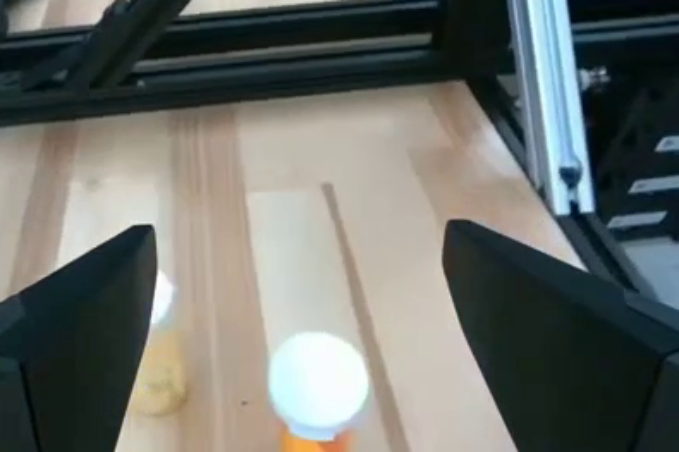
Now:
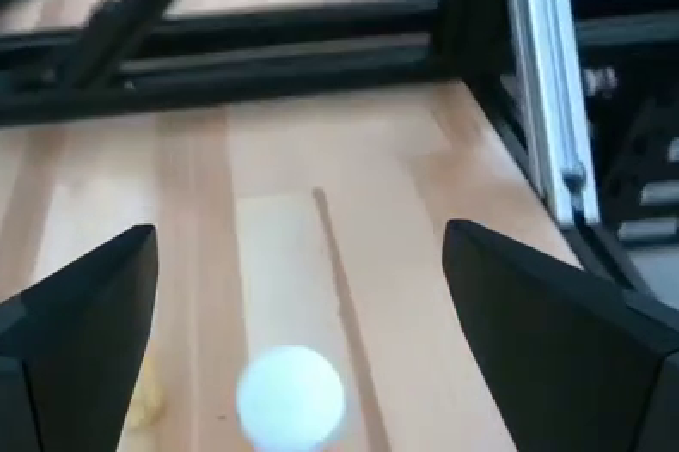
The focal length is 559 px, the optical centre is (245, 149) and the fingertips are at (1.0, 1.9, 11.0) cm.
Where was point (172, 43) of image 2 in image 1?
[184, 43]
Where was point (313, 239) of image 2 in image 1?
[324, 232]
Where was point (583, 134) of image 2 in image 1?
[579, 130]
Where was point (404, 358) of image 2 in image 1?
[415, 345]
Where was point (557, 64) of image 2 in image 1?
[555, 63]
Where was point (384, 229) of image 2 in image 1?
[390, 222]
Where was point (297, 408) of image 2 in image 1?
[326, 389]
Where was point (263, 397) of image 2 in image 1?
[295, 379]
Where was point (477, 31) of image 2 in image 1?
[476, 32]
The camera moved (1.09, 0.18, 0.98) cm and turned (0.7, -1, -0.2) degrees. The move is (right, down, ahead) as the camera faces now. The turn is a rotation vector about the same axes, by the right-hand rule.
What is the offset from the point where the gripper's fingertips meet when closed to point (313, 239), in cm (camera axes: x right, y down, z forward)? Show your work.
Match in image 1: (324, 232)
Lens distortion: small
Without the rotation = (324, 232) rotated by (-0.7, 1, 0.2) degrees = (334, 240)
Disparity in x = 334 - 313 = 21 px
Pixels from centre = 334 - 245 = 89 px
Depth = (focal length * move right - pixels from centre * move ahead) / disparity = (559 * 1.09 - 89 * 0.98) / 21 = (609.31 - 87.22) / 21 = 522.09 / 21 = 24.9 cm
Right of the camera = (x - centre x) * depth / focal length = (313 - 245) * 24.9 / 559 = 3.0 cm
Down from the camera = (y - centre y) * depth / focal length = (239 - 149) * 24.9 / 559 = 4.0 cm
Offset = (right, down, depth) - fingertips = (3.0, 4.0, 24.9) - (1.0, 1.9, 11.0) = (2.0, 2.1, 13.9) cm
Would closing now pinch that exact spot? no
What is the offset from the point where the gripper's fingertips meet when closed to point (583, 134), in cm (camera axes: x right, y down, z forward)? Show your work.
Match in image 1: (579, 130)
Lens distortion: small
Without the rotation = (579, 130) rotated by (-0.7, 1, 0.2) degrees = (592, 138)
Disparity in x = 592 - 583 = 9 px, too small to triangulate
Depth by eye ≈ 25.2 cm
Right of the camera ≈ 15.4 cm
Down from the camera ≈ -0.7 cm
Offset = (right, down, depth) - fingertips = (15.4, -0.7, 25.2) - (1.0, 1.9, 11.0) = (14.4, -2.6, 14.2) cm
Would closing now pinch that exact spot? no
